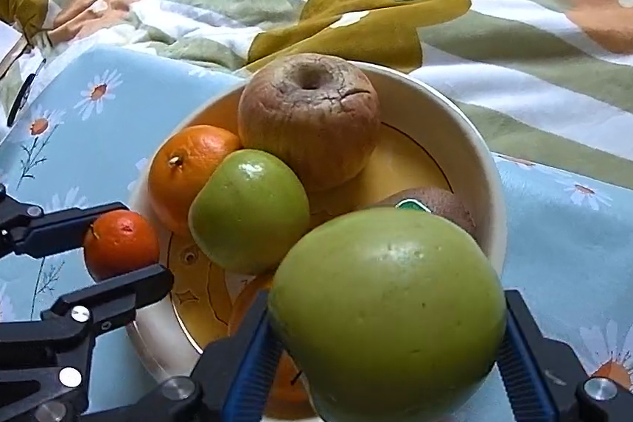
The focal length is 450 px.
Hey, in this wrist-cam shot, is the bowl at (430, 145) down or up from the green apple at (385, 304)?
a. up
b. down
Answer: a
In this gripper camera view, is the green apple narrow enough to fit between fingers that open to 0.06 m?
a. No
b. Yes
Answer: b
Does sliding the green apple across to the bowl at (430, 145) bring it closer to the camera or take it farther from the camera?
a. closer
b. farther
Answer: b
Does the bowl at (430, 145) need moving right or left to be centred horizontally in the frame?
a. left
b. right
Answer: a
